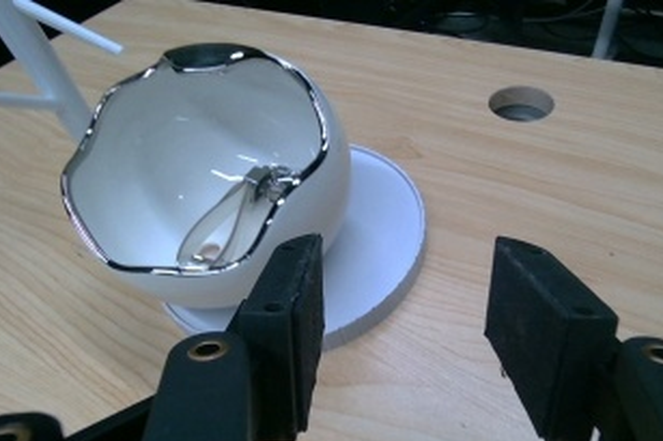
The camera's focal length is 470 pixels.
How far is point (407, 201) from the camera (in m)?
0.291
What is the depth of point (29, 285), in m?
0.300
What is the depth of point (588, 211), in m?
0.288
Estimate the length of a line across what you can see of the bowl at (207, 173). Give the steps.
Physical span: about 12.6 cm
Edge pixels: (89, 247), (325, 101)
Apparent span = sqrt((325 - 89)^2 + (247 - 101)^2) = 278 px
